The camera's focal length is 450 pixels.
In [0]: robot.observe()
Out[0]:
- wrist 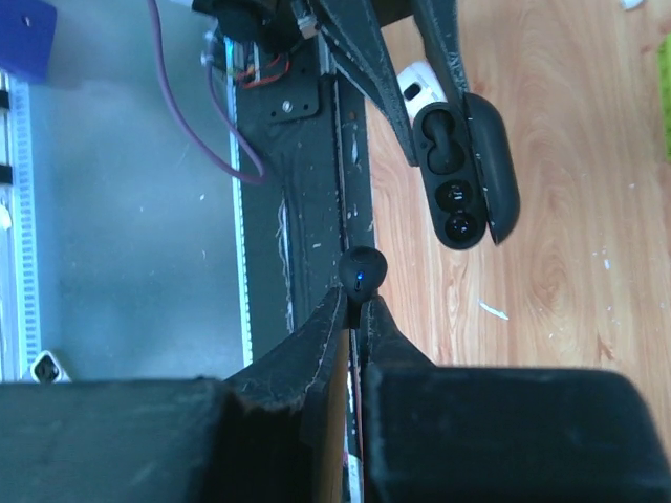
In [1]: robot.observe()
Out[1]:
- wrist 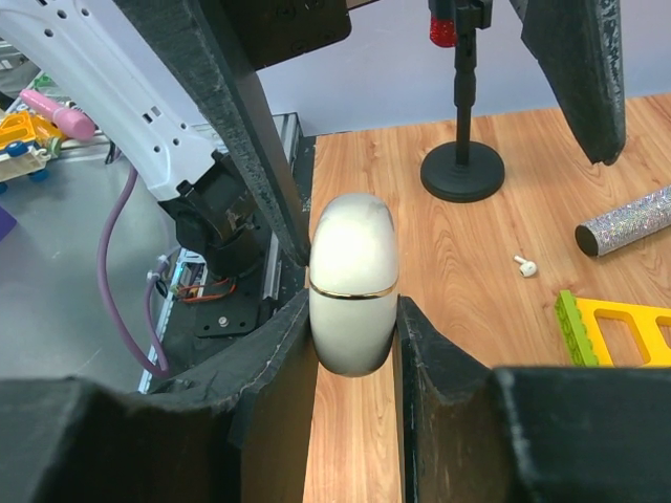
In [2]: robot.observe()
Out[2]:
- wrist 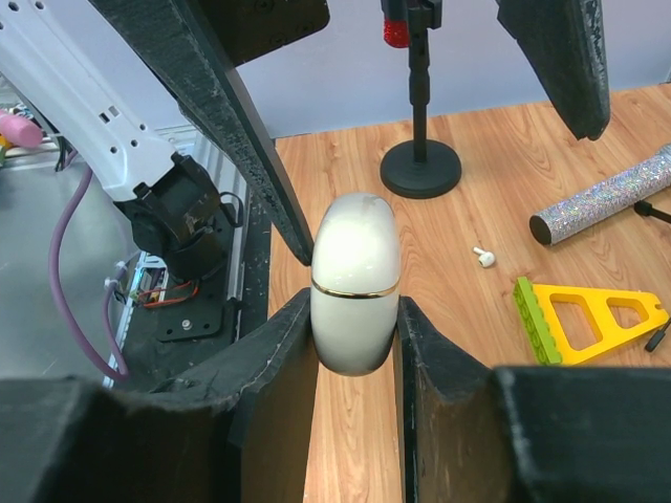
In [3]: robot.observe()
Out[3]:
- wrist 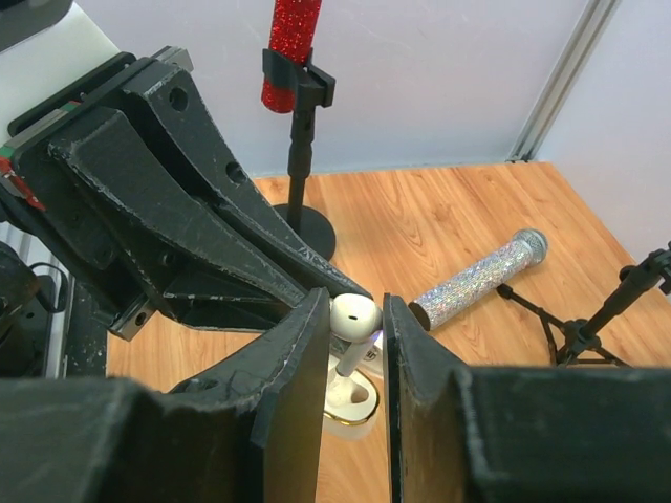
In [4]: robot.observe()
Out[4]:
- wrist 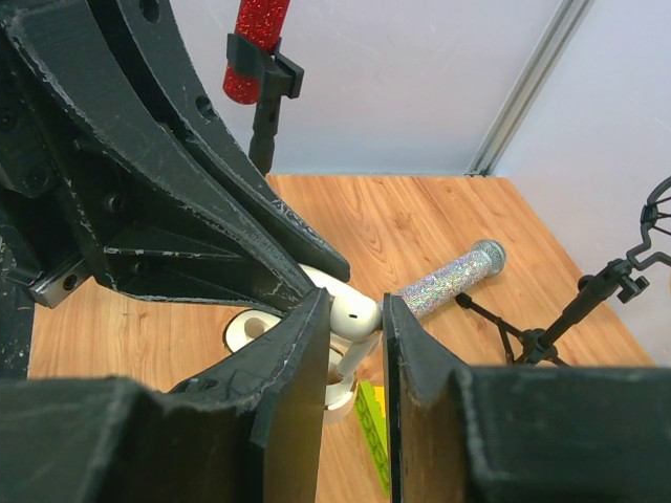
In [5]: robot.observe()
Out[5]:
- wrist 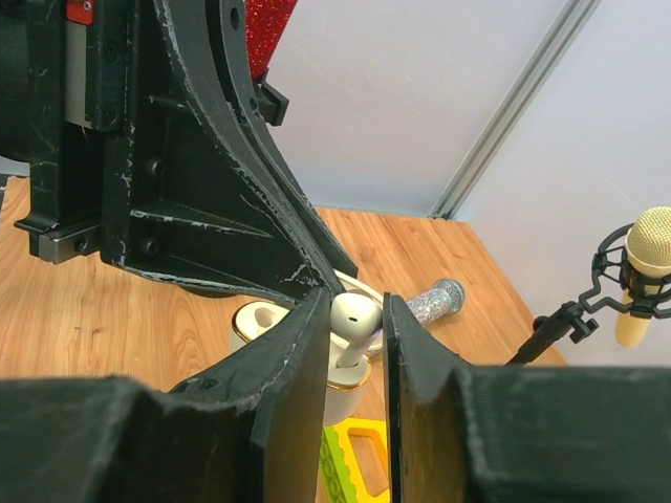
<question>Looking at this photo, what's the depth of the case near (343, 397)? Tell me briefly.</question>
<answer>Somewhere near 0.151 meters.</answer>
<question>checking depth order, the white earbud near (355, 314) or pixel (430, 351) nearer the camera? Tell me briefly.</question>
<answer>Looks like pixel (430, 351).</answer>
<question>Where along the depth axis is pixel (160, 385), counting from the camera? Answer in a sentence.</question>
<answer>That's 0.419 meters.</answer>
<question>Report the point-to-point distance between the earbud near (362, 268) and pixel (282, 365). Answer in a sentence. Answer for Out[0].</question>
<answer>I'd say 0.055 meters.</answer>
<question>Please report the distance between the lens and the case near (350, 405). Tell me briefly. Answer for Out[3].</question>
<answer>Approximately 0.177 meters.</answer>
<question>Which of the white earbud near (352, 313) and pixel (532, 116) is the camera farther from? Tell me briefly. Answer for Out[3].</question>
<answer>Probably pixel (532, 116).</answer>
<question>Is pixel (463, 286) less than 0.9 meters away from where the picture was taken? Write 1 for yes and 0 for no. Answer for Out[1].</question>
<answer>1</answer>
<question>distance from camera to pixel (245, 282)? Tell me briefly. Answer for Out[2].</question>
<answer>0.543 meters or so.</answer>
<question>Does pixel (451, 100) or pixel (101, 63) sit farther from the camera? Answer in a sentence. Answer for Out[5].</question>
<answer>The more distant is pixel (451, 100).</answer>
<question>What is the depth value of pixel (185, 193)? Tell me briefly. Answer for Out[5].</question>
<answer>0.165 meters, roughly.</answer>
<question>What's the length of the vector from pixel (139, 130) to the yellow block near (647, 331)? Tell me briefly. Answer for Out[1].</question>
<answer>approx 0.492 meters</answer>
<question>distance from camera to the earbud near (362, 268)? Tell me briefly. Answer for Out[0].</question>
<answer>Somewhere near 0.137 meters.</answer>
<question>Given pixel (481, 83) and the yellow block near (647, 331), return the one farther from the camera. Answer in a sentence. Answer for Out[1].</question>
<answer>Pixel (481, 83) is deeper.</answer>
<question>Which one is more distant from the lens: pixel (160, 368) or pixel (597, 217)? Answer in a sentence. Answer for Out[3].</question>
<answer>It would be pixel (597, 217).</answer>
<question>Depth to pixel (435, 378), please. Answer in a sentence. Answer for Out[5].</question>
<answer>I'd estimate 0.078 meters.</answer>
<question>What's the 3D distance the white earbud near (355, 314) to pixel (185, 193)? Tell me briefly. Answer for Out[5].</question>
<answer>About 0.077 meters.</answer>
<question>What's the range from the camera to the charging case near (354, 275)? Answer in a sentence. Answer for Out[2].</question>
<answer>Its depth is about 0.102 meters.</answer>
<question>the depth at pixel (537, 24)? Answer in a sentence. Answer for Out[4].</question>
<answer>It's 0.661 meters away.</answer>
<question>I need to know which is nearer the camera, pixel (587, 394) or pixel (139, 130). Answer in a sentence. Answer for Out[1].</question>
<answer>Pixel (587, 394) is closest.</answer>
